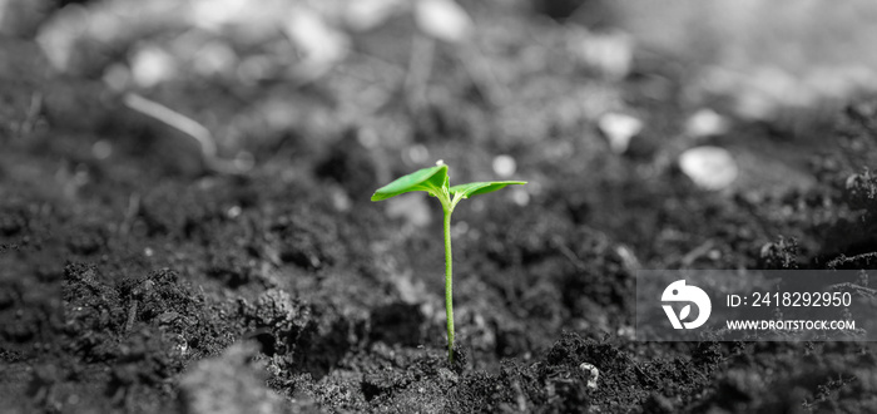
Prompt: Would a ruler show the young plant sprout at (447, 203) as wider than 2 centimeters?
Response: Yes.

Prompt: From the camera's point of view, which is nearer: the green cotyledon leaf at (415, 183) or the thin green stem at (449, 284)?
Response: Going with the green cotyledon leaf.

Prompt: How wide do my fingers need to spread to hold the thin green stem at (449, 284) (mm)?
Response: About 2 millimeters across.

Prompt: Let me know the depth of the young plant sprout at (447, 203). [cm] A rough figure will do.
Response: The camera is 18 centimeters from the young plant sprout at (447, 203).

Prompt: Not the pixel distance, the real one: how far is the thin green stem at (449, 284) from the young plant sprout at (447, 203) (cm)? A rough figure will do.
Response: Just about 2 centimeters.

